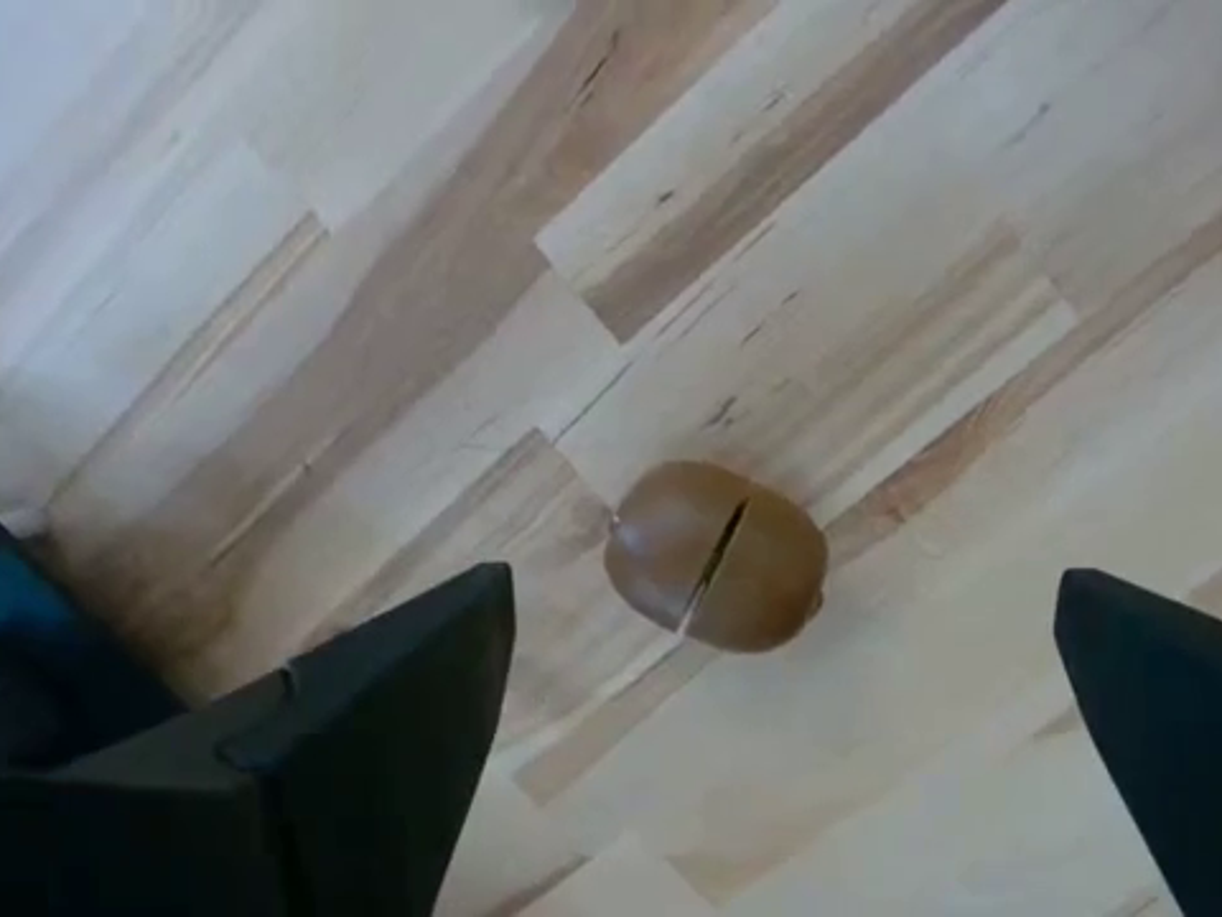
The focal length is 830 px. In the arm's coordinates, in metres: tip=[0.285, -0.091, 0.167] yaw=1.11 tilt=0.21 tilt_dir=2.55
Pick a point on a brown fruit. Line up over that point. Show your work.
Brown fruit: at (714, 551)
Spot straight below the gripper: (725, 453)
Error right in the picture ≈ -0.005 m
Error up in the picture ≈ -0.023 m
Picture right, in the arm's axes = (cos(yaw), sin(yaw)) = (cos(1.11), sin(1.11)) = (0.445, 0.896)
Picture up, in the arm's axes = (-sin(yaw), cos(yaw)) = (-0.896, 0.445)
Move = error right × picture right + error up × picture up = -0.005 × (0.445, 0.896) + (-0.023) × (-0.896, 0.445) = (0.018, -0.015) m
New position = tip + move = (0.285, -0.091) + (0.018, -0.015) = (0.303, -0.106) m
Distance to move = √(0.018² + (-0.015)²) = 0.023 m
Lined up to begin with (within 0.02 m)? 0.023 ≥ 0.02, so no
